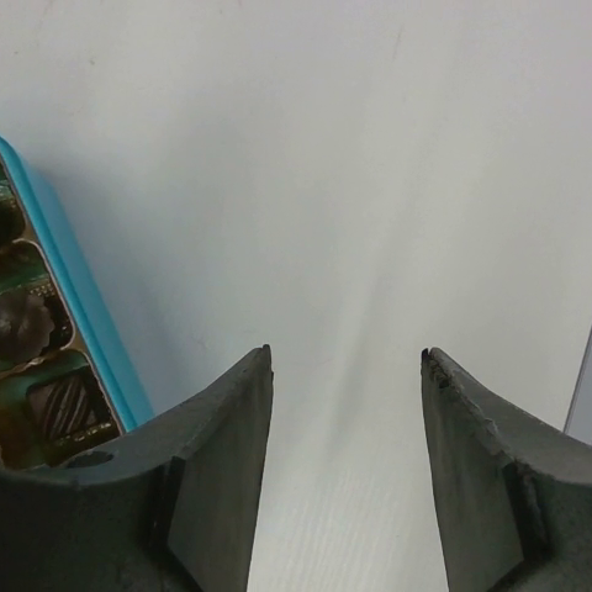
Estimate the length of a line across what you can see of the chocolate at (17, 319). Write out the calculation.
Actual size ≈ 2.8 cm
Edge pixels: (9, 292), (31, 360)
Apparent size = sqrt((31 - 9)^2 + (360 - 292)^2) = 71 px
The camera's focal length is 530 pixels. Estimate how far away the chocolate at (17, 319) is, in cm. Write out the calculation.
Distance = focal length * actual size / apparent size = 530 * 2.8 / 71 = 20.9 cm
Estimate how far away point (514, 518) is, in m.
0.063
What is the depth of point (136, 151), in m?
0.254
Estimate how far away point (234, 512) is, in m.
0.099
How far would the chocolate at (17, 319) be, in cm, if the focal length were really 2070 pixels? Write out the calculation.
Distance = focal length * actual size / apparent size = 2070 * 2.8 / 71 = 81.6 cm
